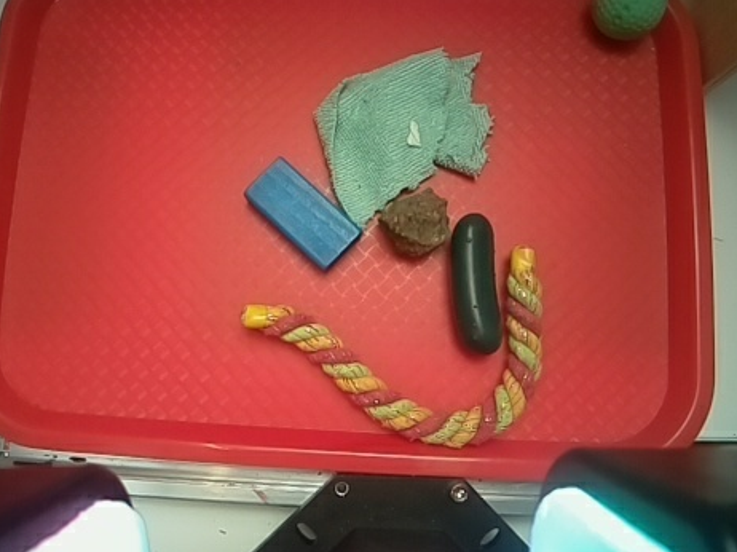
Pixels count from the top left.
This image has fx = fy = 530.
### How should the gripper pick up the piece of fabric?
Pinch a fold and lift gently.

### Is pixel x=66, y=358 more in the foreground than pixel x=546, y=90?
yes

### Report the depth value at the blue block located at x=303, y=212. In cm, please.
about 28.6 cm

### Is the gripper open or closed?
The gripper is open, with its two fingers wide apart.

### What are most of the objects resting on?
A red plastic tray.

